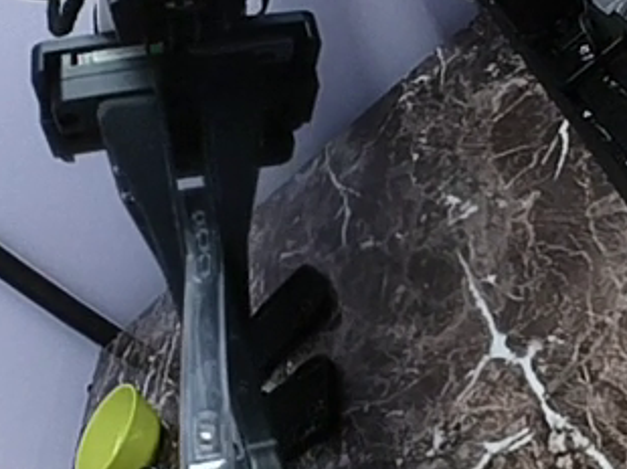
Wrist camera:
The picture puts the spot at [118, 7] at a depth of 161 millimeters.
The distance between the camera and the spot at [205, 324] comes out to 169 millimeters.
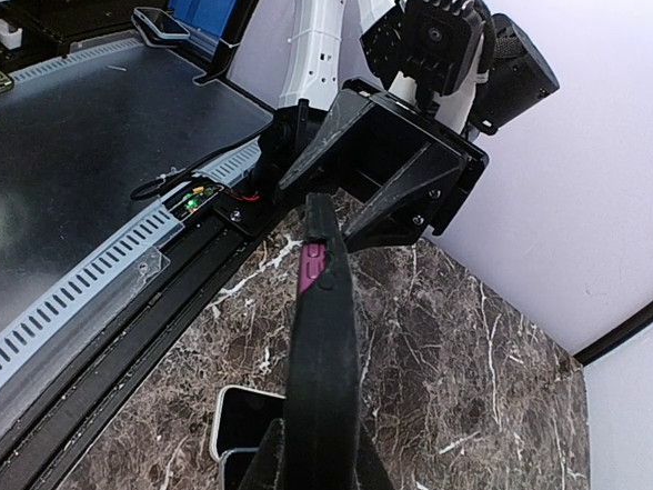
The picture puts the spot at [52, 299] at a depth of 291 millimeters.
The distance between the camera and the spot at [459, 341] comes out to 537 millimeters.
